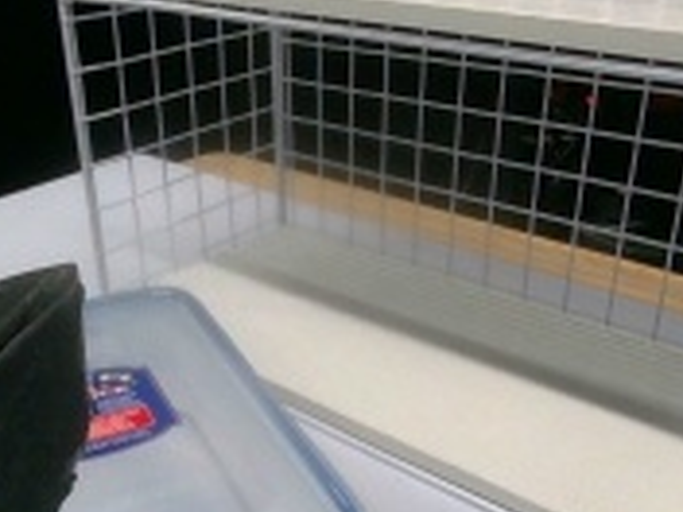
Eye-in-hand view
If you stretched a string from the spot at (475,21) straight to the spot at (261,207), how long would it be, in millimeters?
395
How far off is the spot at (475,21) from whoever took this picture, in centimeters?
28.3
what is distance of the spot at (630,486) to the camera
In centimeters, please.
34.2
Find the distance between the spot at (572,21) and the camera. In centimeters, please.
26.6
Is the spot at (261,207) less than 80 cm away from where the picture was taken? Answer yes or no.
Yes
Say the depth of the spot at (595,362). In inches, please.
16.9
